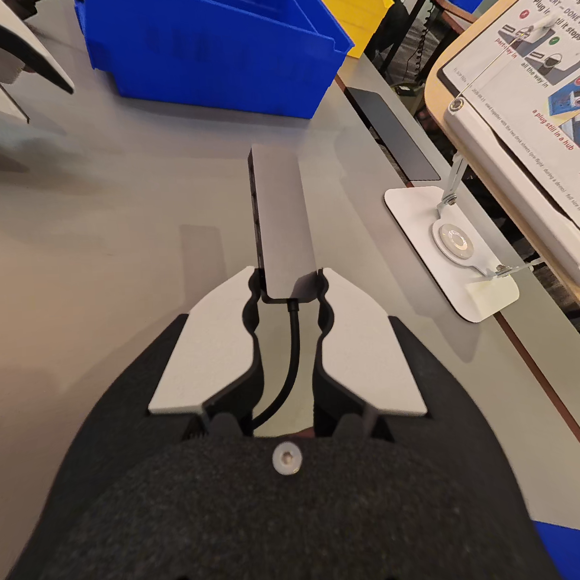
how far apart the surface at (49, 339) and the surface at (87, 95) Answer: 26.8 centimeters
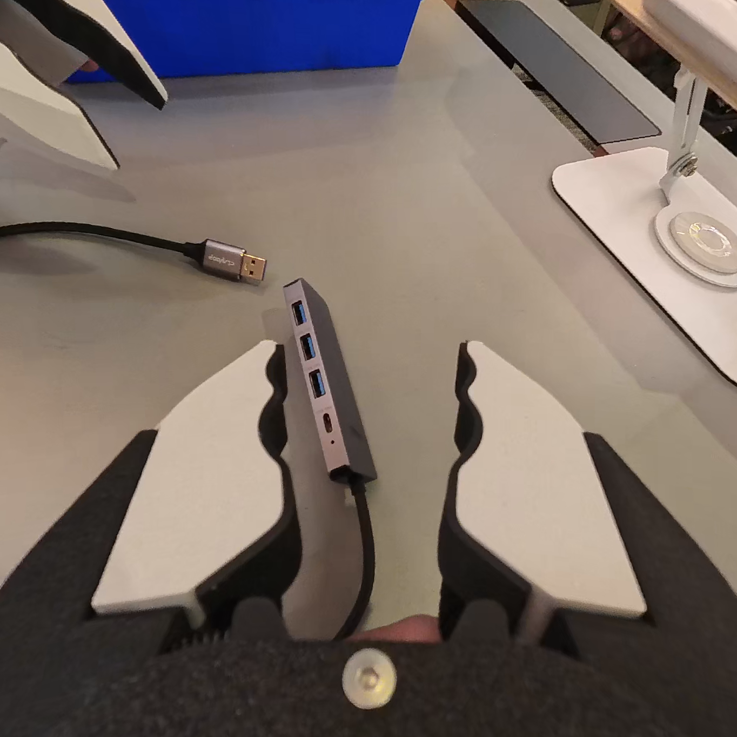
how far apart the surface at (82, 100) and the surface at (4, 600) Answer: 34.2 centimeters
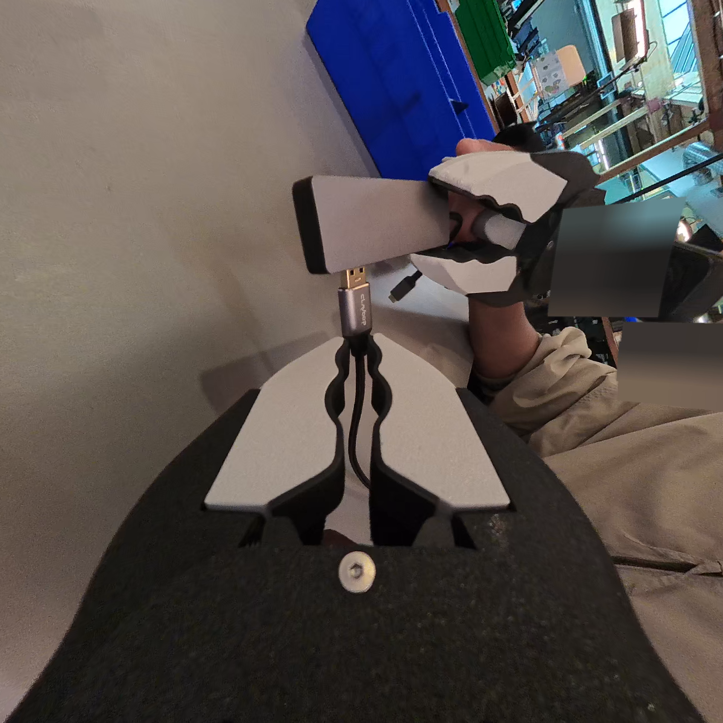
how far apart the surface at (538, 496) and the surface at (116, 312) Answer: 18.2 centimeters
